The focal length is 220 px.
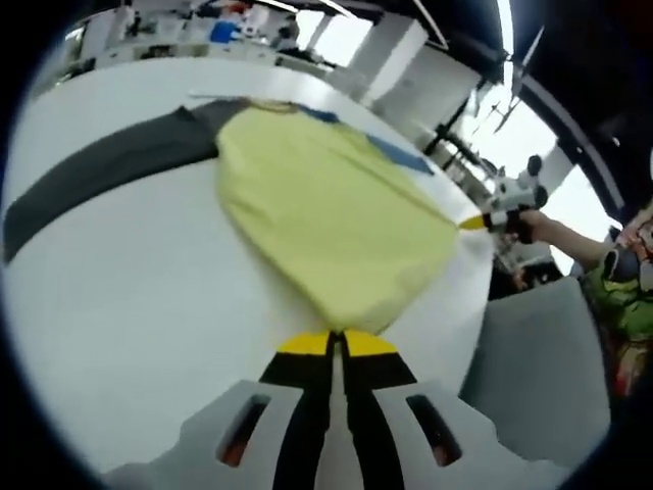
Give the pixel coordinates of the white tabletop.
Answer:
(112, 306)

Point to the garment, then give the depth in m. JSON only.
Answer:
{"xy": [327, 209], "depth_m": 0.220}

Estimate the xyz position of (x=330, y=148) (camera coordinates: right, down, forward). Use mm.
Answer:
(-8, -147, 328)

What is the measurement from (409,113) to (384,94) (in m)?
0.703

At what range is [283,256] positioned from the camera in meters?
0.162

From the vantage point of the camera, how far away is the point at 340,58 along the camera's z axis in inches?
150.56

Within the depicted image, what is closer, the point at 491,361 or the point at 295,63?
the point at 491,361

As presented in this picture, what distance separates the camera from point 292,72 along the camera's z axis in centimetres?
78.3

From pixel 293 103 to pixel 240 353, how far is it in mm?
491

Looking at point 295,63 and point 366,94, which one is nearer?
point 295,63

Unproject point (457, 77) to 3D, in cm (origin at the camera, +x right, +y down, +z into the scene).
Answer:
(259.3, -343.8, 305.3)

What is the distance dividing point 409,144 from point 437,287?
641 mm

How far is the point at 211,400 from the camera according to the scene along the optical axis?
0.080 meters

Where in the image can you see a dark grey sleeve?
[96, 179]

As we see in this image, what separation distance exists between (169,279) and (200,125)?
0.222 metres

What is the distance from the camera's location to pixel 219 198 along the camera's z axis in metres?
0.170

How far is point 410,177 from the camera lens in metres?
0.443

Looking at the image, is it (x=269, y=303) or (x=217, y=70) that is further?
(x=217, y=70)

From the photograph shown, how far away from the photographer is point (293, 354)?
0.085 meters

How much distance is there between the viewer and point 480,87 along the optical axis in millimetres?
645
